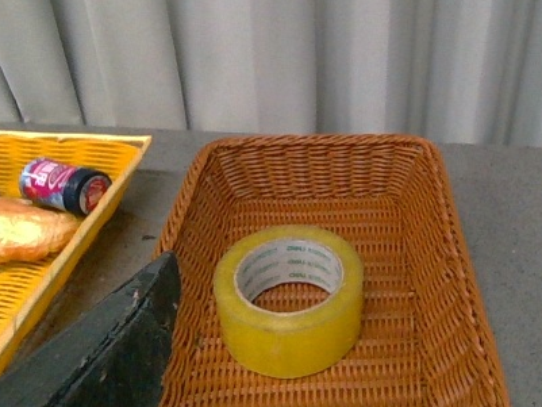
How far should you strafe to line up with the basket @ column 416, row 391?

0.041 m right

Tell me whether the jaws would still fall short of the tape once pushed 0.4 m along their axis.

No

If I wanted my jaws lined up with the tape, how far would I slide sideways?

0.044 m left

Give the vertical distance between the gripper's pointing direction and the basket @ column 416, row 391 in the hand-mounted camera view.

0.269 m down

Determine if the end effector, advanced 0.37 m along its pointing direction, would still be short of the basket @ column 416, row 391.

No

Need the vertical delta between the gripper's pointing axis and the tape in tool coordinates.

0.226 m down

